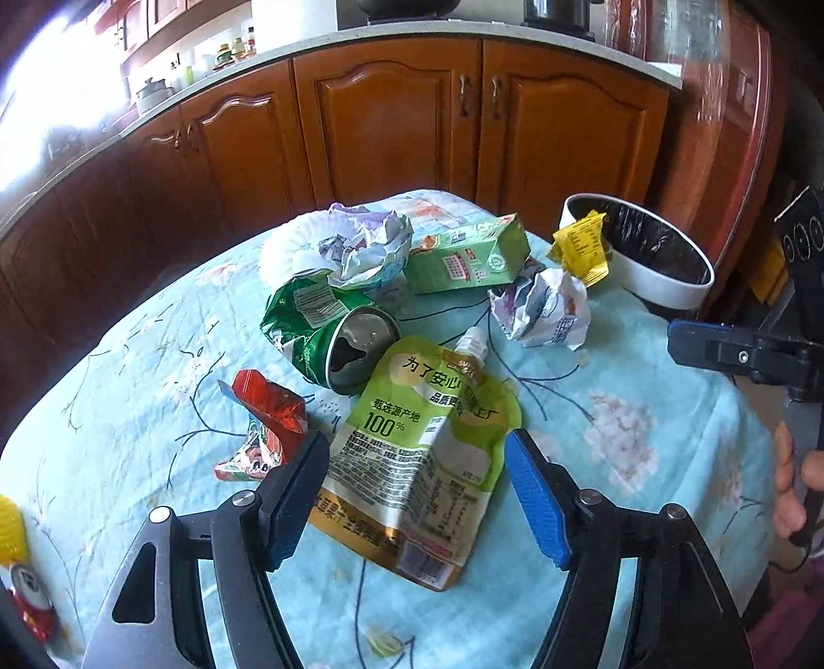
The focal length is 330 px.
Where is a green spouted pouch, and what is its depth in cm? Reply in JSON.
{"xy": [417, 453], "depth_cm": 14.9}
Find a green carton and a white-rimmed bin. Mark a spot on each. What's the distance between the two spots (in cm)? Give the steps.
Green carton: pixel (464, 258), depth ≈ 21.4 cm
White-rimmed bin: pixel (665, 278), depth ≈ 22.3 cm
Difference across the image ≈ 19.1 cm
Depth difference = 22.3 - 21.4 = 0.9 cm
Total distance = √(difference across the image² + depth difference²) = √(19.1² + 0.9²) = 19.1 cm
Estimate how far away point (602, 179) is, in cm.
63.3
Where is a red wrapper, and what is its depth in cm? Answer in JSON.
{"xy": [268, 422], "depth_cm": 14.6}
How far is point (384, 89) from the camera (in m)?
0.577
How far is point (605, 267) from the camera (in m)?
0.217
